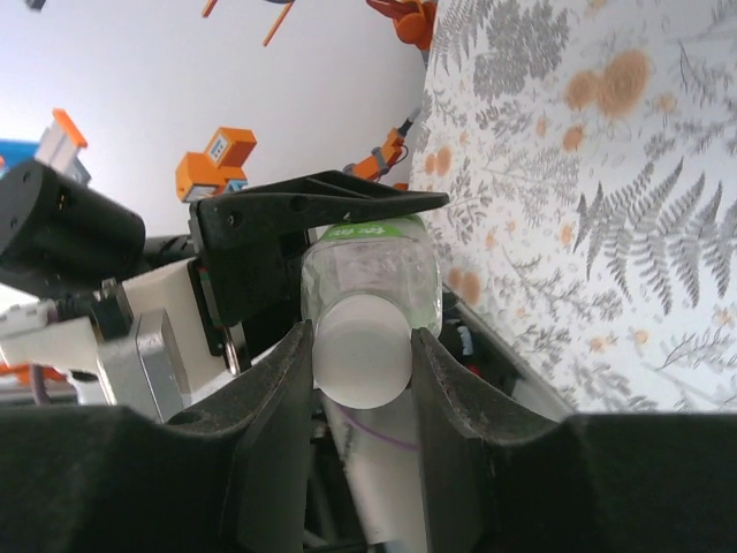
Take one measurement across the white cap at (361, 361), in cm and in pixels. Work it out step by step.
True size ≈ 3.7 cm
Opposite edges: (361, 295), (361, 408)
Apparent size = 408 - 295 = 113 px
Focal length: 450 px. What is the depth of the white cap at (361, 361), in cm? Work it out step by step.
Distance from the camera = focal length × true size / apparent size = 450 × 3.7 / 113 = 14.7 cm
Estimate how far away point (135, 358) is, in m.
0.162
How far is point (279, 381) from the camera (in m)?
0.093
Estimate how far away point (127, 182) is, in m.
0.647
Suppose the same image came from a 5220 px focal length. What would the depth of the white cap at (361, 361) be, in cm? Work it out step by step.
Distance from the camera = focal length × true size / apparent size = 5220 × 3.7 / 113 = 170.9 cm
